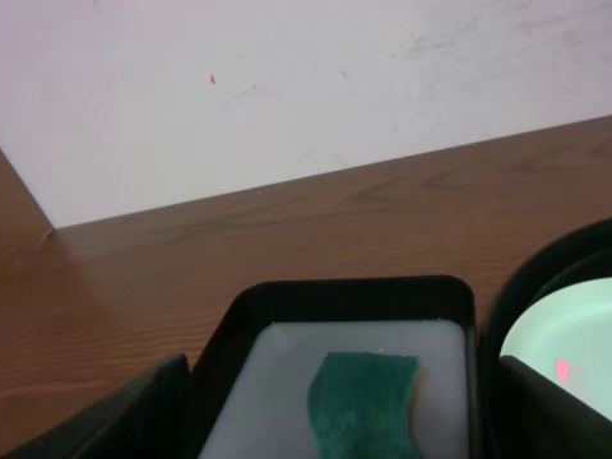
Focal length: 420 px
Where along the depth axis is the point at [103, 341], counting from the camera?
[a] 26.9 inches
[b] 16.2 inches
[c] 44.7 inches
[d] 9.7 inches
b

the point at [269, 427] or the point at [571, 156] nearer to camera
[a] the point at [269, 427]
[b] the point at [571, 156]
a

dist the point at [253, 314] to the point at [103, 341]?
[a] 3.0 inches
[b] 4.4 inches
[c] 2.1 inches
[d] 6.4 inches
d

